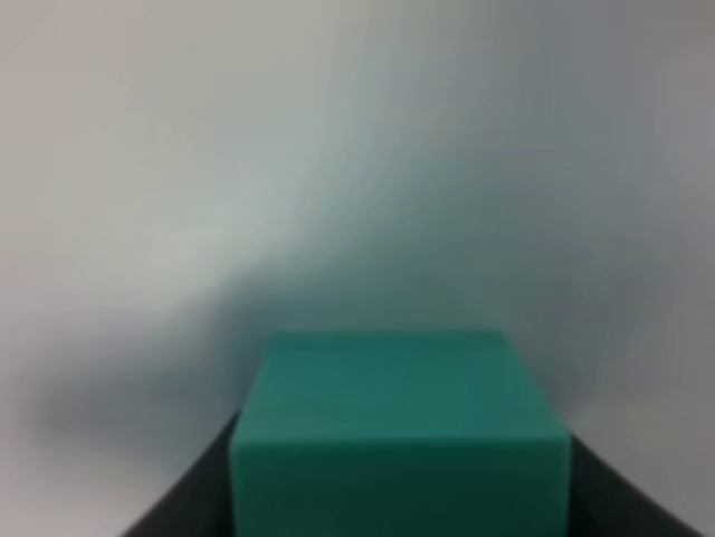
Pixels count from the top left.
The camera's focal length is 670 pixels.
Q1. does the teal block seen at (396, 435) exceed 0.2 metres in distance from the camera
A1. no

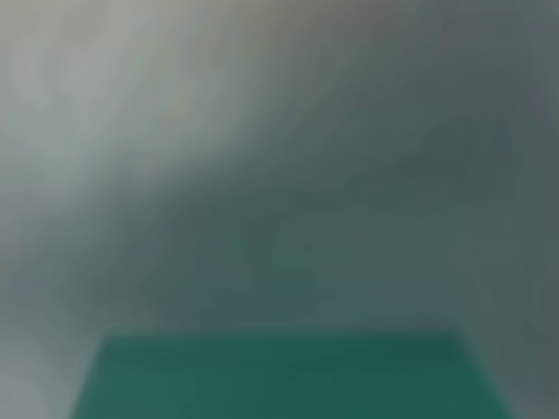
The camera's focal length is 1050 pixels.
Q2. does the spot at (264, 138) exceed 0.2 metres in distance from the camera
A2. no

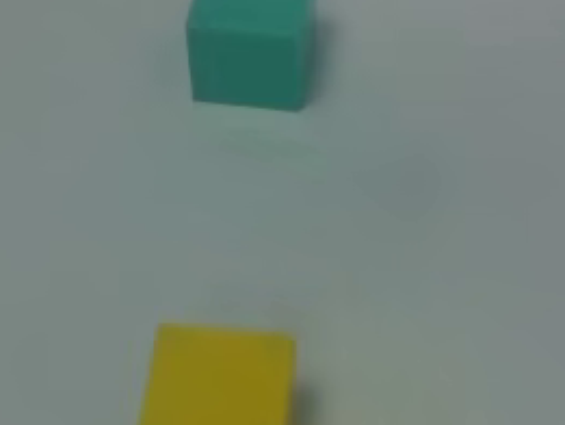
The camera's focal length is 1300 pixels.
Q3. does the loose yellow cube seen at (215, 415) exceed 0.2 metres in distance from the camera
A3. yes

